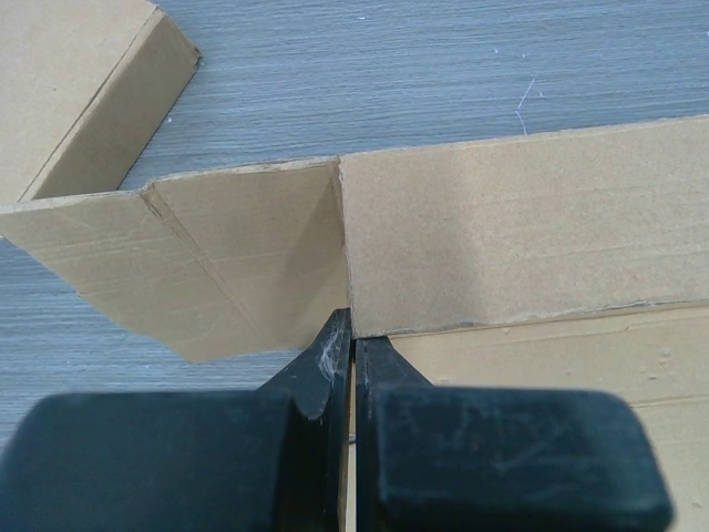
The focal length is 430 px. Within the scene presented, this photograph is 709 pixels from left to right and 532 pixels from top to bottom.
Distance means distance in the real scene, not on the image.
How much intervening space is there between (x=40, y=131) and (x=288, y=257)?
8.35 inches

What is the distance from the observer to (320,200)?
0.489 feet

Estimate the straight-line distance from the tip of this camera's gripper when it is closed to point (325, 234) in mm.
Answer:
36

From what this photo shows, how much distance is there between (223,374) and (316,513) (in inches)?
9.83

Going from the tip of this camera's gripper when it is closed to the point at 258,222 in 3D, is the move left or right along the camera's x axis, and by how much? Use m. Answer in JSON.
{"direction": "left", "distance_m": 0.032}

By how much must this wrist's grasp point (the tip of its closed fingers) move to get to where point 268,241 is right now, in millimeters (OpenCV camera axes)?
(-31, -27, 18)

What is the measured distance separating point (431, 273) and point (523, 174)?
0.04m

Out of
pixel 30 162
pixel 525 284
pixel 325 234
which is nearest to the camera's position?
pixel 525 284

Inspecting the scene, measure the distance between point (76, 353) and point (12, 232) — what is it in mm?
203

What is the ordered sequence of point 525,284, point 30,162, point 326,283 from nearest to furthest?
point 525,284, point 326,283, point 30,162

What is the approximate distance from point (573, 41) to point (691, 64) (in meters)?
0.09

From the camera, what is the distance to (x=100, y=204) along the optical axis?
0.13m

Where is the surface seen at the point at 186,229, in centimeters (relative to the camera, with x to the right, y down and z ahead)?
(-5.9, -1.3, 15.2)

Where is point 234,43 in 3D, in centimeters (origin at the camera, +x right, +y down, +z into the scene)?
(-9.8, -18.2, 34.9)

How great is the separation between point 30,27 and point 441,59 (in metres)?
0.29

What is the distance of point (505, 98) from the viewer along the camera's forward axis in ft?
1.07

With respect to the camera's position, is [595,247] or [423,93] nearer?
[595,247]

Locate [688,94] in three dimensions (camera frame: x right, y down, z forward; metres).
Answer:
(0.246, -0.128, 0.317)

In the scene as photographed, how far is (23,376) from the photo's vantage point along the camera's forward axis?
303mm

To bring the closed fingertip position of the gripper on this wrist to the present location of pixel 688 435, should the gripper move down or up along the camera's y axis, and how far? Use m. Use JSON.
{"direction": "down", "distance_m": 0.086}

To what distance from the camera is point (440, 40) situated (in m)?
0.34

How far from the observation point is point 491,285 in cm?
12.4

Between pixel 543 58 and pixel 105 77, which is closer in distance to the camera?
pixel 105 77

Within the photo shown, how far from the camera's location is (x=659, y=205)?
13.0cm

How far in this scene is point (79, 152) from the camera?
0.28m

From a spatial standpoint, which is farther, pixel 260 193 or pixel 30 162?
pixel 30 162

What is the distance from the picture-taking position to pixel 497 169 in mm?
137
